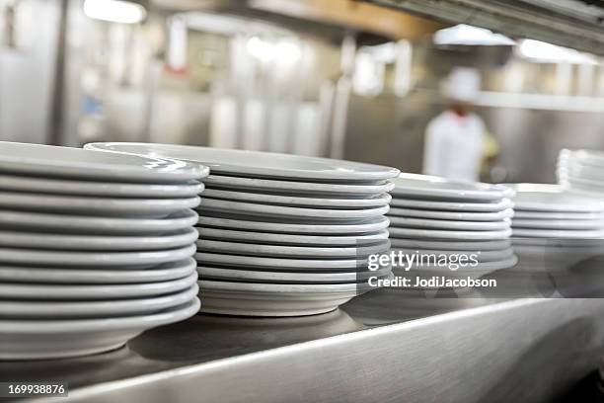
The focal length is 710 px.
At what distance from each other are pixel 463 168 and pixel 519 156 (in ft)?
2.42

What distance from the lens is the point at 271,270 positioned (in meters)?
0.74

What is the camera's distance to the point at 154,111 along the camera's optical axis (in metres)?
4.09

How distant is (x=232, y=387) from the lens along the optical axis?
63 cm

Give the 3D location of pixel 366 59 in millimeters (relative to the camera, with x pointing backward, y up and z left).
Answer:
(-5980, 1186, -541)

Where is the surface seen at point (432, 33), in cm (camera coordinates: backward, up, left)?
(-508, 120, -93)

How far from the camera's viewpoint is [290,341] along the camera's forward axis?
708 mm

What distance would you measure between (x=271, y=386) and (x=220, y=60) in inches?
154

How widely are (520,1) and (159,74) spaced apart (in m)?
3.16

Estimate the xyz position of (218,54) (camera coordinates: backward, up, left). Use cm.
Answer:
(-440, 90, 51)

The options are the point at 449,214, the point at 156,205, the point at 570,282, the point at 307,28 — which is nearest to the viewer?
the point at 156,205

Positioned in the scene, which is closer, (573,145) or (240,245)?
(240,245)

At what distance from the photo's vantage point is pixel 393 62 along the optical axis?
6.28m

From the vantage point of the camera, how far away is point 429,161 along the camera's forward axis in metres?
6.00

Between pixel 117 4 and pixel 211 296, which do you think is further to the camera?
pixel 117 4

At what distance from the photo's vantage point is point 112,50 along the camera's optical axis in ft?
12.5

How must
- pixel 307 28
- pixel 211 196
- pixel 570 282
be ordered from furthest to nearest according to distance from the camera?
pixel 307 28 → pixel 570 282 → pixel 211 196

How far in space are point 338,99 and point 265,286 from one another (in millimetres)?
4907

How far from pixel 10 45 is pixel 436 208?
2.88 meters

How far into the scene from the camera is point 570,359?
1108mm

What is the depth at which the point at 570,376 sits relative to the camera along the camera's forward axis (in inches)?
44.2

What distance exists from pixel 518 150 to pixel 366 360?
593cm

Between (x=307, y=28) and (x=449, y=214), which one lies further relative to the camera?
(x=307, y=28)
